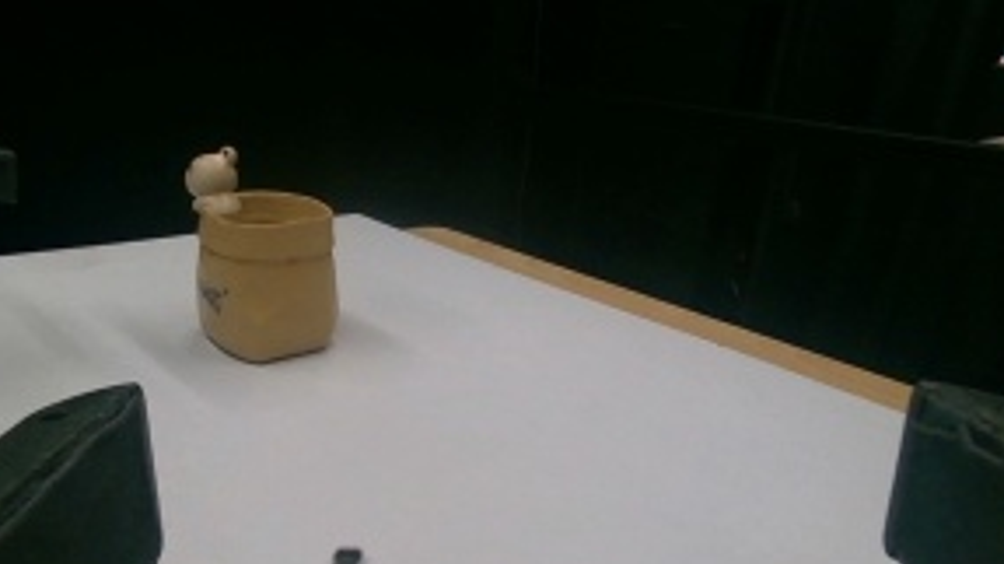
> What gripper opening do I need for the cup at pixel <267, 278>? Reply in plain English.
About 7.2 centimeters.
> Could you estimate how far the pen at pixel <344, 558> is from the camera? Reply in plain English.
I'd estimate 25.9 centimeters.
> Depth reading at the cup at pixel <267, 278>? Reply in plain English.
It's 39.2 centimeters away.
